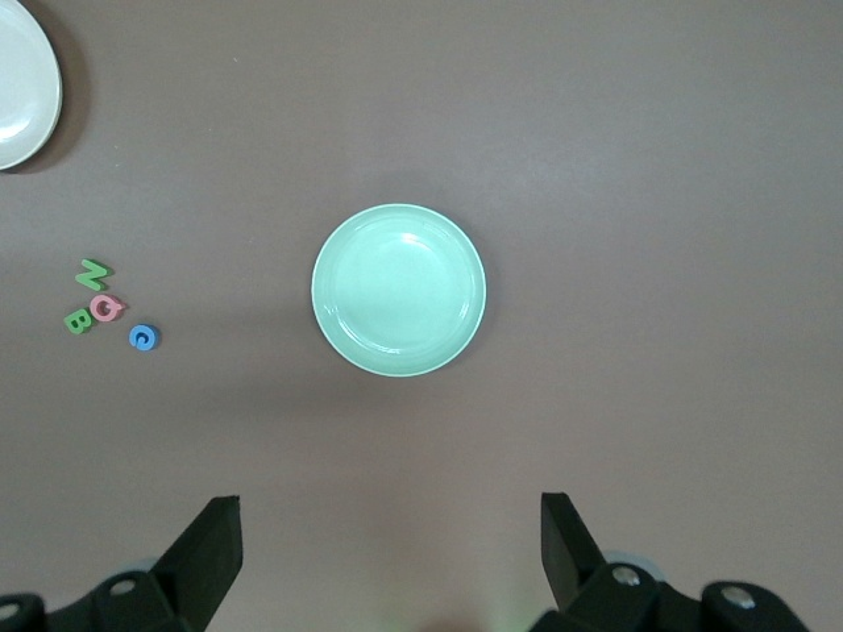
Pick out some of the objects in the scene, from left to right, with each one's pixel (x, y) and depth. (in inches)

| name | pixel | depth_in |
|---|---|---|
| green letter | [79, 321] | 24.1 |
| green letter | [96, 271] | 23.7 |
| pink letter | [106, 308] | 24.2 |
| mint green plate | [399, 290] | 23.6 |

